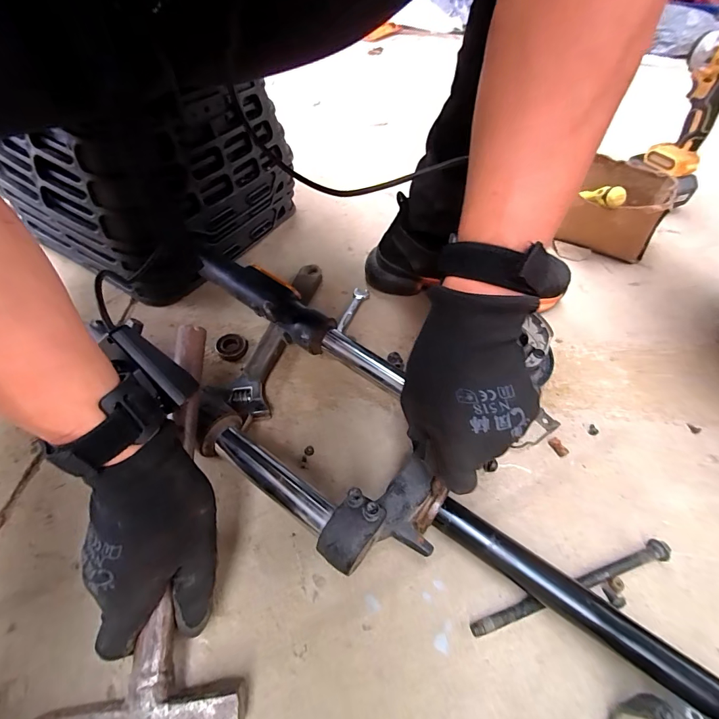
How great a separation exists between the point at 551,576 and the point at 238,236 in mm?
534

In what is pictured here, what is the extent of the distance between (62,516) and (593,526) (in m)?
0.47

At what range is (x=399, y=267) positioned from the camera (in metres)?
0.48

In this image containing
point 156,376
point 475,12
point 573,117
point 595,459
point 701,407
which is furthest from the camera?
point 701,407

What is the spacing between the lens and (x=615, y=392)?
17.49 inches

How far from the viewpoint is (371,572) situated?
304mm

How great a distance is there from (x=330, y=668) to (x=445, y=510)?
137 mm

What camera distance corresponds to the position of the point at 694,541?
0.34 m

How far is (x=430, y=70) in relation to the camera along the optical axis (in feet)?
6.23

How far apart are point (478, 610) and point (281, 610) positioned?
0.15 m

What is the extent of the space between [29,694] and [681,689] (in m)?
0.43

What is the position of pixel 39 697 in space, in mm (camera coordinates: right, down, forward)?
(-209, 221, 244)

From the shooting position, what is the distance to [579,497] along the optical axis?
361 millimetres

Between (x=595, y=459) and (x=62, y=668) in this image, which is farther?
(x=595, y=459)

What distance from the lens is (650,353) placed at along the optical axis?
474 millimetres

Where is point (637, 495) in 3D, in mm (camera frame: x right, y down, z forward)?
(271, 133, 364)

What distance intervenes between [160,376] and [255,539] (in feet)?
0.51

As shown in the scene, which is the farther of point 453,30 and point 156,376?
point 453,30

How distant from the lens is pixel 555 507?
13.80 inches

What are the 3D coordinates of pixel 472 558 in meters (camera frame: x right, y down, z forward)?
(0.095, 0.168, 0.315)

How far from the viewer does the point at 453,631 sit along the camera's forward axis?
281 mm

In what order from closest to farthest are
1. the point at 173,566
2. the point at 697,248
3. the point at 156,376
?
the point at 173,566, the point at 156,376, the point at 697,248

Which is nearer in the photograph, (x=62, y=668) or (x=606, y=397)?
(x=62, y=668)
